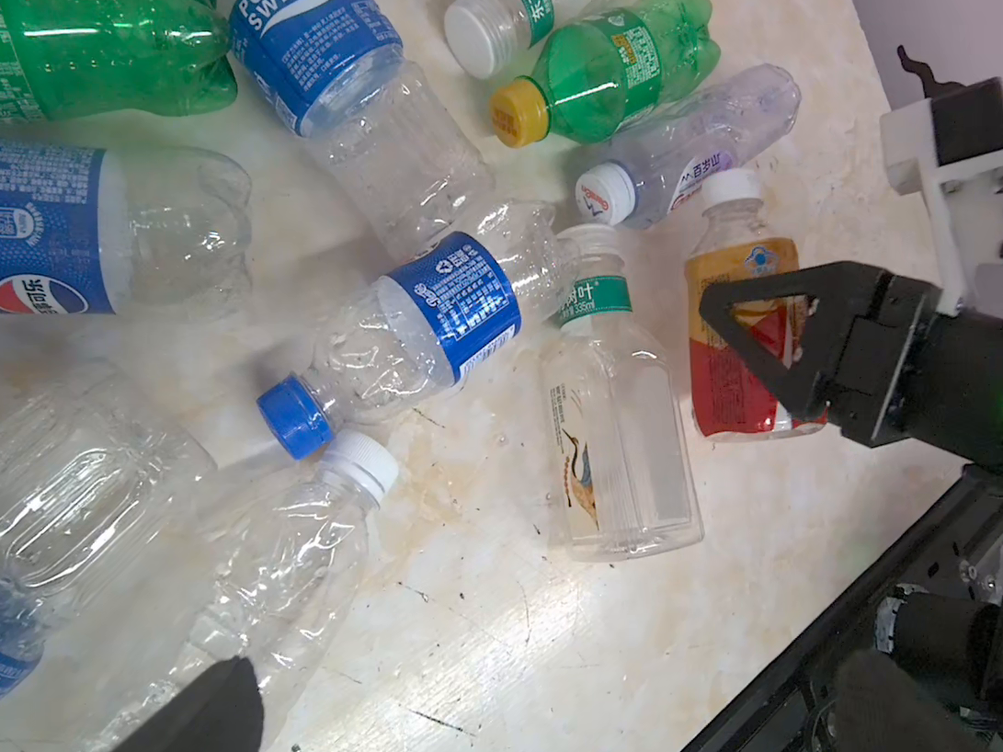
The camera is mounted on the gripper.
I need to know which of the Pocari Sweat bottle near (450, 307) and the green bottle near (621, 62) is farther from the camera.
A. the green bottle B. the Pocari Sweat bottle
A
